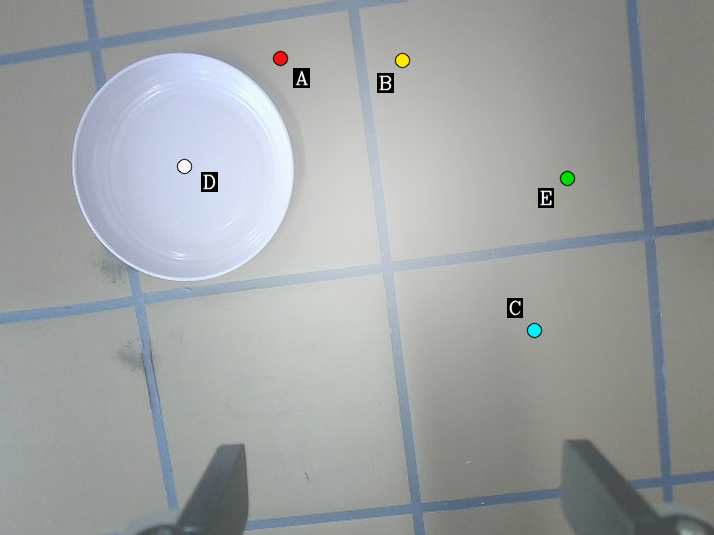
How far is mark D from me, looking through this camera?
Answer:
roughly 18.8 inches
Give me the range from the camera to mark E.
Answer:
roughly 18.4 inches
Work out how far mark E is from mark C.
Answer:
roughly 5.6 inches
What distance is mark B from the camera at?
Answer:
roughly 18.2 inches
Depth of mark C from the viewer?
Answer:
roughly 19.0 inches
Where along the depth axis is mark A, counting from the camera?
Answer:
roughly 18.4 inches
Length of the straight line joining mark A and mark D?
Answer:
roughly 5.2 inches
